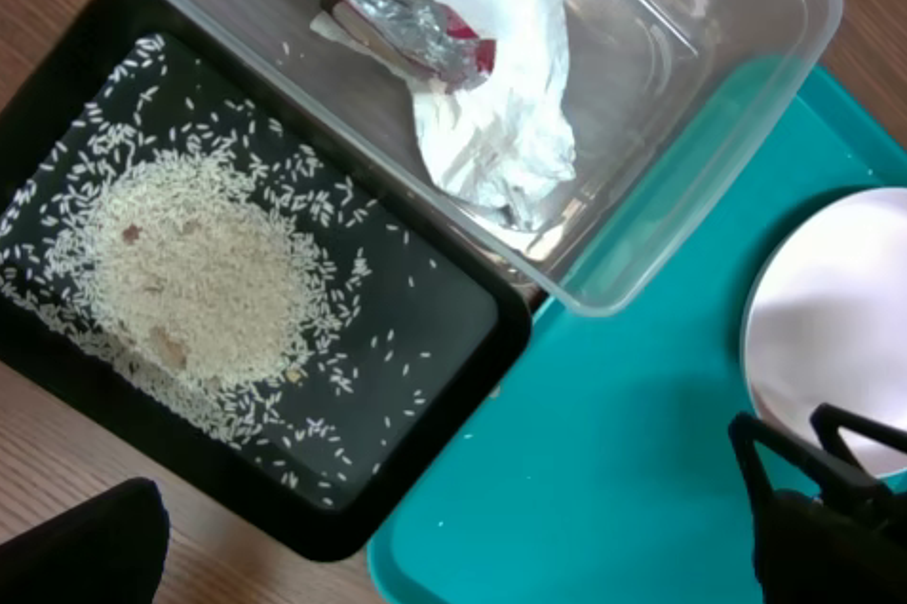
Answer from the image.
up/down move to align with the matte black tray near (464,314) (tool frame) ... down by 9.9 centimeters
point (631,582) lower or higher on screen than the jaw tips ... lower
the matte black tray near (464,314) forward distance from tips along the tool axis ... 25.4 centimeters
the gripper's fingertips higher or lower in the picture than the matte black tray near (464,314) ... lower
